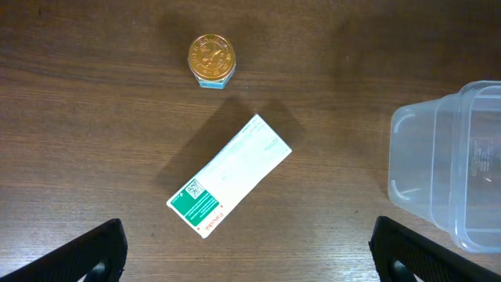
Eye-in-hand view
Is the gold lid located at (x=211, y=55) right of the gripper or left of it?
left
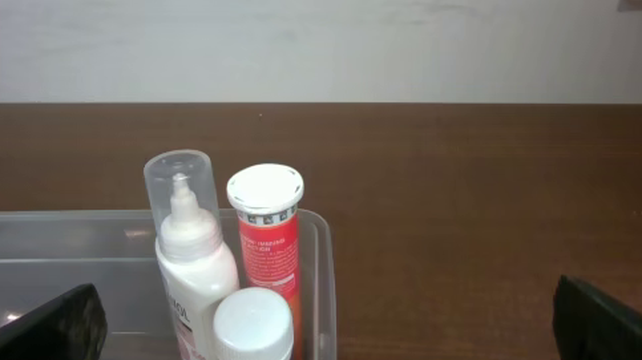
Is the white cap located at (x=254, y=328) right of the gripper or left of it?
left
